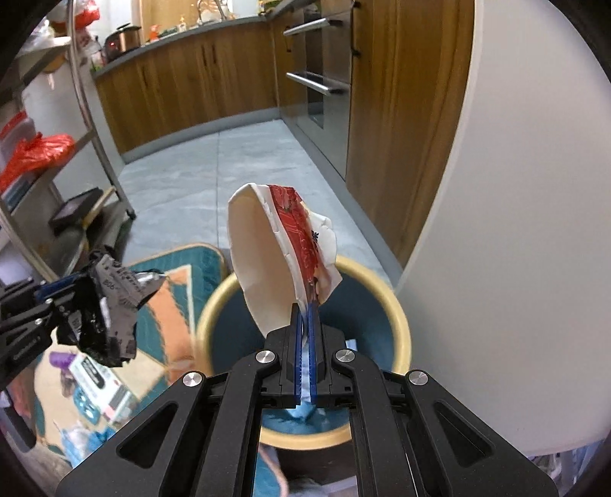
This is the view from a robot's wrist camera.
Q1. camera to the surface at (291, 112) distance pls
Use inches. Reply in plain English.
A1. Seen from the camera, the surface at (291, 112) lies at a depth of 44.2 in.

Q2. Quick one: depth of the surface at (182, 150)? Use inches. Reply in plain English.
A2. Measured from the camera, the surface at (182, 150) is 49.6 in away.

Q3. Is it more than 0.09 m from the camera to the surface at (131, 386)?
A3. Yes

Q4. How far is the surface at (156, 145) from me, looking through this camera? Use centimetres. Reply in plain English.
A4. In camera coordinates, the surface at (156, 145) has a depth of 127.8 cm.

